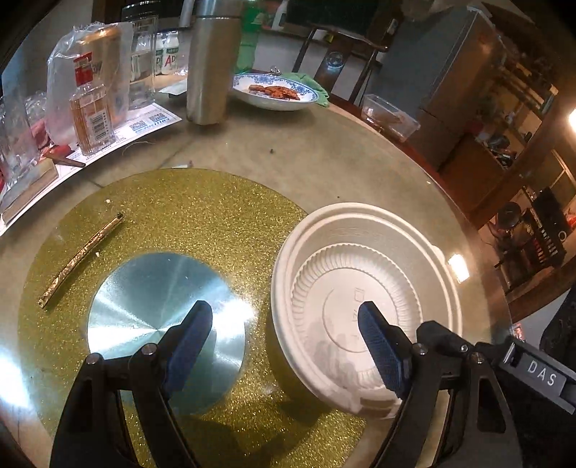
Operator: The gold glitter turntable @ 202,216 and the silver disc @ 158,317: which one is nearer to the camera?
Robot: The silver disc.
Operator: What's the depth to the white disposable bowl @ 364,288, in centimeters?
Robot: 17.4 cm.
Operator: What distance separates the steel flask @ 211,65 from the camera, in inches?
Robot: 7.9 in.
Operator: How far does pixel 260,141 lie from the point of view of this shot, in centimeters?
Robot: 30.0 cm.
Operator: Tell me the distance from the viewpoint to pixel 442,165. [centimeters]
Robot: 139.4 cm.
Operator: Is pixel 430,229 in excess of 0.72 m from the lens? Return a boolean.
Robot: False
